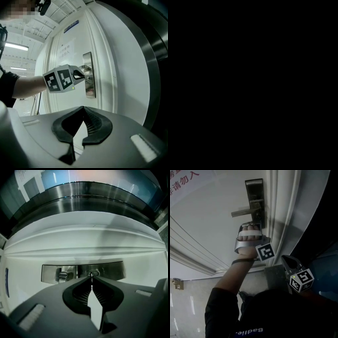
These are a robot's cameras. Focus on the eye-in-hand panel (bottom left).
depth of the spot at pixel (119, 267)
About 15.2 centimeters.
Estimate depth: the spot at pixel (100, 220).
About 20.3 centimeters.
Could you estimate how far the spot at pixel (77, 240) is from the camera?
About 16.1 centimeters.
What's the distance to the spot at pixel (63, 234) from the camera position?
About 16.8 centimeters.
